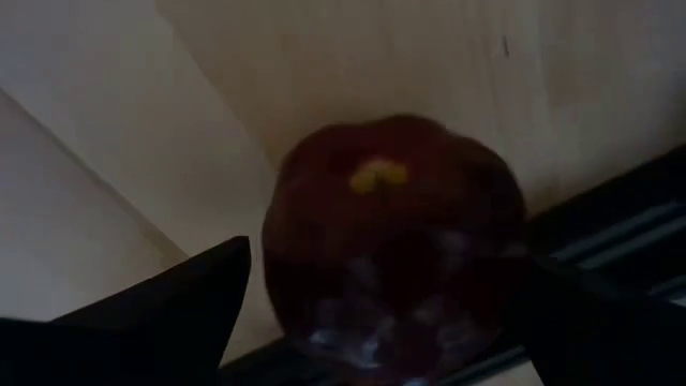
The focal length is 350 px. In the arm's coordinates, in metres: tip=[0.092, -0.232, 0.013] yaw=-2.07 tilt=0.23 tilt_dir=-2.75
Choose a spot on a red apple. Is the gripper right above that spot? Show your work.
Red apple: pixel (391, 232)
Where the gripper would land: (377, 256)
Gap right in the image ≈ -0.004 m
Gap up in the image ≈ 0.025 m
Image right, in the arm's axes = (cos(yaw), sin(yaw)) = (cos(-2.07), sin(-2.07)) = (-0.479, -0.878)
Image up, in the arm's axes = (-sin(yaw), cos(yaw)) = (0.878, -0.479)
Move = gap right × image right + gap up × image up = -0.004 × (-0.479, -0.878) + 0.025 × (0.878, -0.479) = (0.024, -0.008) m
Target = tip + move = (0.092, -0.232) + (0.024, -0.008) = (0.116, -0.240) m
Distance to move = √(0.024² + (-0.008)²) = 0.025 m
Lined up (within 0.02 m)? 0.025 ≥ 0.02, so no
